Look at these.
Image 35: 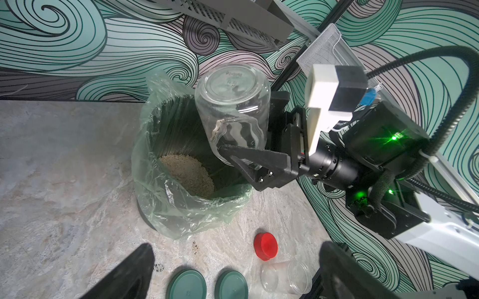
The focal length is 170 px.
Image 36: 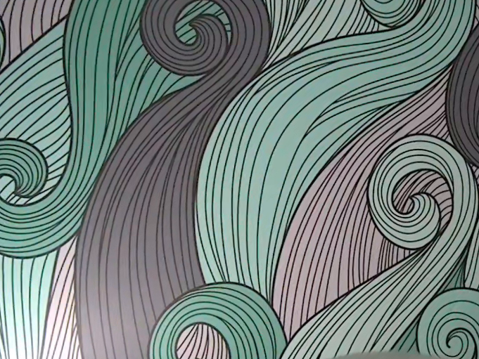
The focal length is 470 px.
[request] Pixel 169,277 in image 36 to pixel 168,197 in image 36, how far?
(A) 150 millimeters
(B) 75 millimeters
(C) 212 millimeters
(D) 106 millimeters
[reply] D
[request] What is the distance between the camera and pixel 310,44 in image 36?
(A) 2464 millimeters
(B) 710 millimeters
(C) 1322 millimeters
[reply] B
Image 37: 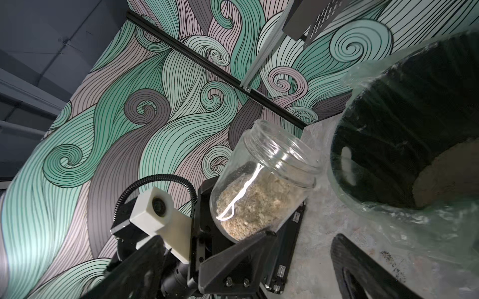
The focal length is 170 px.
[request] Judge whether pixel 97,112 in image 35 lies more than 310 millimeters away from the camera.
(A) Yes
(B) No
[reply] A
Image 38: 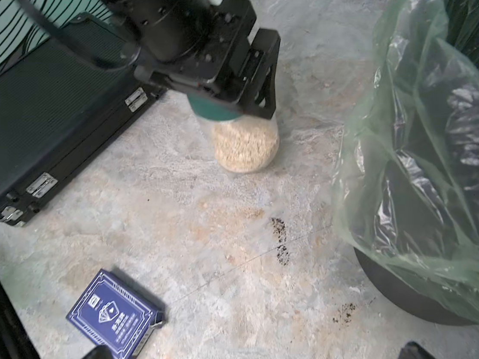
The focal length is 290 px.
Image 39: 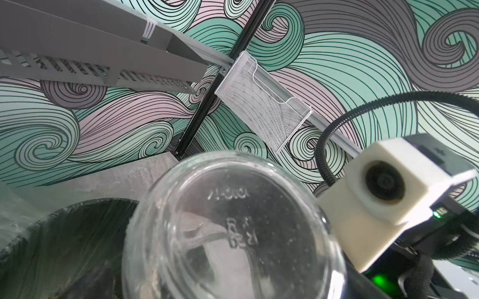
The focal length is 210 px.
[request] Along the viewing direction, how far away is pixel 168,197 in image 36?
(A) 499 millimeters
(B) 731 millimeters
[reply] B
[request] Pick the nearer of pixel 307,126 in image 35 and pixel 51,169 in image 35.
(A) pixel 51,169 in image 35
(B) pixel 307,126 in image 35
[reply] B
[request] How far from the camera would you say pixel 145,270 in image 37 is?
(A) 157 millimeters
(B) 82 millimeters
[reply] B
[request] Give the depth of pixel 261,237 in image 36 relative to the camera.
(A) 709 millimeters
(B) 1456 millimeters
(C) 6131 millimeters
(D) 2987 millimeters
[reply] A
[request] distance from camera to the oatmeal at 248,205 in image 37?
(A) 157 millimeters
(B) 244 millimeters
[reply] A
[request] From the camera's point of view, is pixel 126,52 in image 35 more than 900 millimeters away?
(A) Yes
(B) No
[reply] B
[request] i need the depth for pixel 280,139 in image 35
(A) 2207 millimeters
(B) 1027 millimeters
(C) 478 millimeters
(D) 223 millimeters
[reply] D
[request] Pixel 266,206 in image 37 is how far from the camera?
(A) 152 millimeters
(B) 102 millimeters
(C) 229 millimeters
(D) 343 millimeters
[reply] A
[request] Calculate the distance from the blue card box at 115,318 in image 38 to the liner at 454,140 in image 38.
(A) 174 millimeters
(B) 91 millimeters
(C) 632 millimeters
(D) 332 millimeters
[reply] D
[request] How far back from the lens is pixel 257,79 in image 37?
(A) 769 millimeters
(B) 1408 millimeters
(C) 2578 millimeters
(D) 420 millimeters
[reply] A
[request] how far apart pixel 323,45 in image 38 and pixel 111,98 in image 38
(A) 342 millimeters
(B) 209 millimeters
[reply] A
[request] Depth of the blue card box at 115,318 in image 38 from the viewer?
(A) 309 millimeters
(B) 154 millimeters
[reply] A
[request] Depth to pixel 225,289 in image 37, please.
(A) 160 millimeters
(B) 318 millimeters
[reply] A
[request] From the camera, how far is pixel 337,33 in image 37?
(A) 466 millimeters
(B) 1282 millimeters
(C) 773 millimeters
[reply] A
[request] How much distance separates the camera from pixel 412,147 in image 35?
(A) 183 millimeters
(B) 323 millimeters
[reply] A
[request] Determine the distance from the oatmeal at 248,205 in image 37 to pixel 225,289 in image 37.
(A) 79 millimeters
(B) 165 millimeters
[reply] A
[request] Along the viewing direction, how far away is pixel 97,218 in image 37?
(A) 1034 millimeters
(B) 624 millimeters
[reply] B
